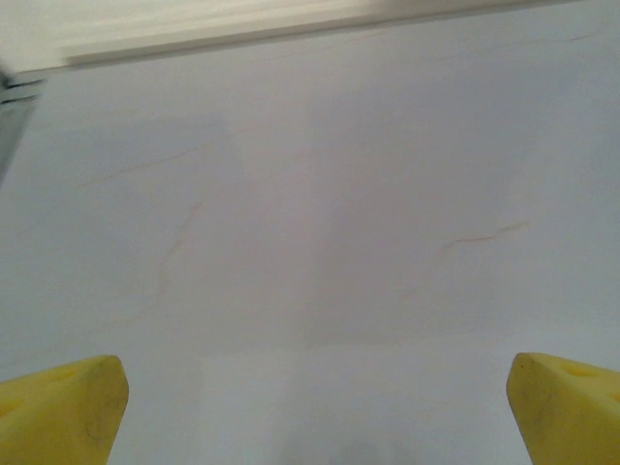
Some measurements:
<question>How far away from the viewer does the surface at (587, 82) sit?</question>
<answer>Maybe 371 millimeters.</answer>
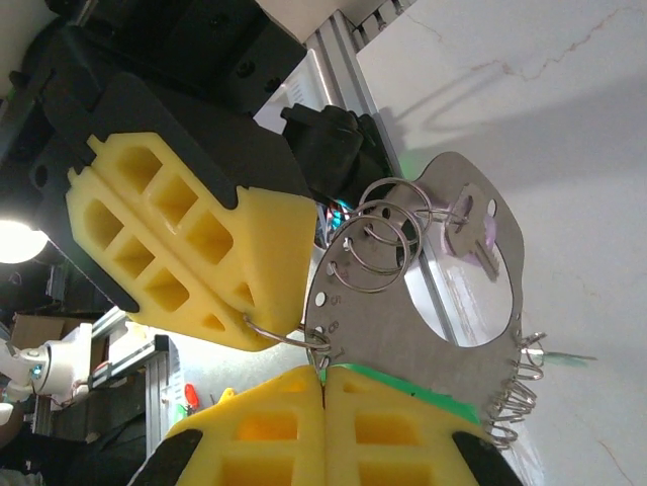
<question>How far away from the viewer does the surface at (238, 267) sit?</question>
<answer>Maybe 93 millimeters.</answer>
